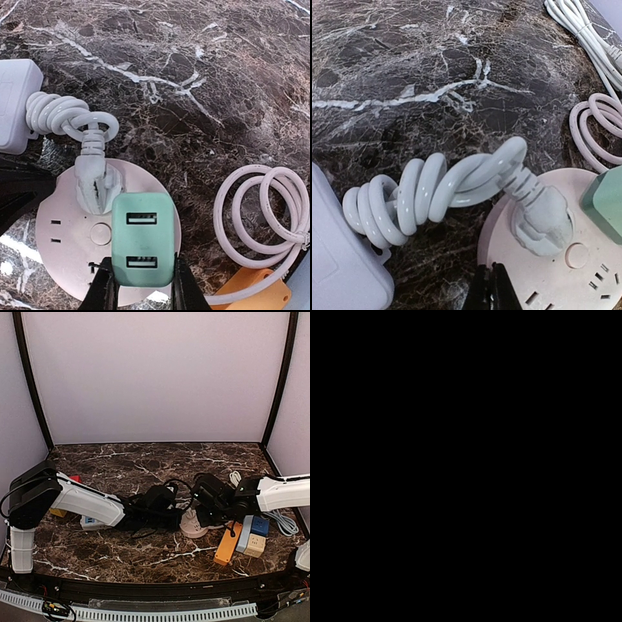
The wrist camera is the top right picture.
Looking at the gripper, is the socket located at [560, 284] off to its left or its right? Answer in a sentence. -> Horizontally, the socket located at [560, 284] is offset from the gripper to the right.
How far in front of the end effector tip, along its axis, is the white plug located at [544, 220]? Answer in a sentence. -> The white plug located at [544, 220] lies ahead of the gripper tips, along the gripper axis, by 0.006 m.
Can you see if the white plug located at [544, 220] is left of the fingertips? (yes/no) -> no
